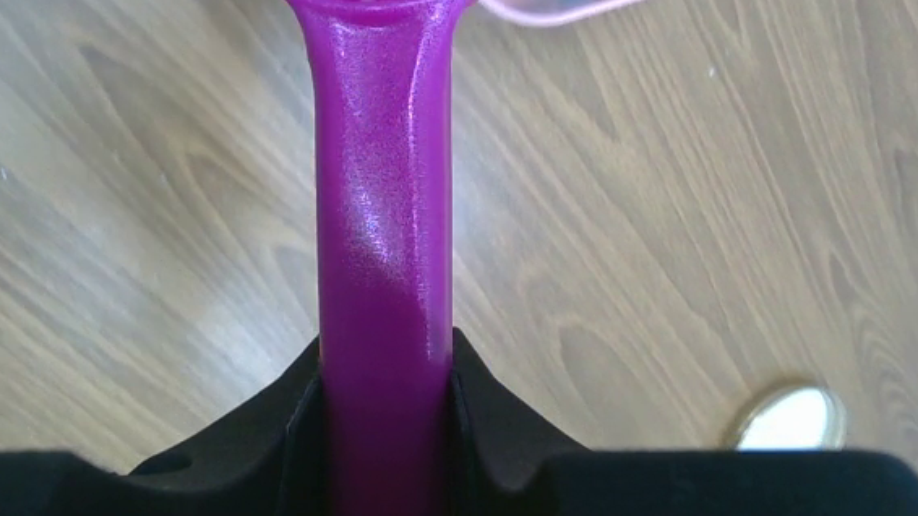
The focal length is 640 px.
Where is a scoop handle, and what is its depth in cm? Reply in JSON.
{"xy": [383, 65], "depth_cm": 9.2}
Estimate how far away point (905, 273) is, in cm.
37.2
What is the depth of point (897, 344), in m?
0.393
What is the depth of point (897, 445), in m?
0.431
